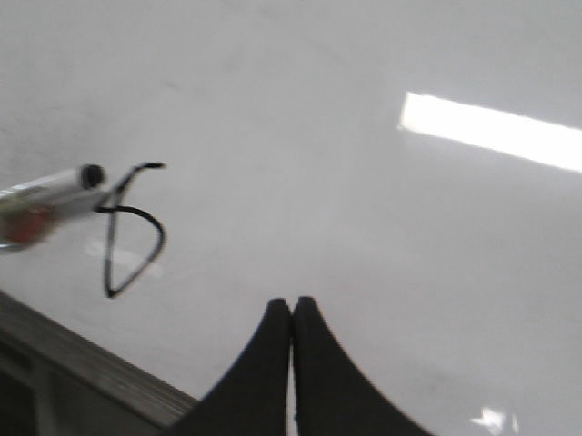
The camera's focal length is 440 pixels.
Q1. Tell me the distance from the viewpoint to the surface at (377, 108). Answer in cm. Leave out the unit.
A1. 26.1

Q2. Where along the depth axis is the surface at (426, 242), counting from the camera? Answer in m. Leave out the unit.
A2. 0.233

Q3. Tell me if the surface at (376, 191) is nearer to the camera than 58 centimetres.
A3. yep

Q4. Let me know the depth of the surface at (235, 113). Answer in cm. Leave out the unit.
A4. 28.3

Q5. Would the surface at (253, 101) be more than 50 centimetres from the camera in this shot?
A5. nope

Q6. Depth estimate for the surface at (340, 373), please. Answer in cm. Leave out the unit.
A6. 7.9

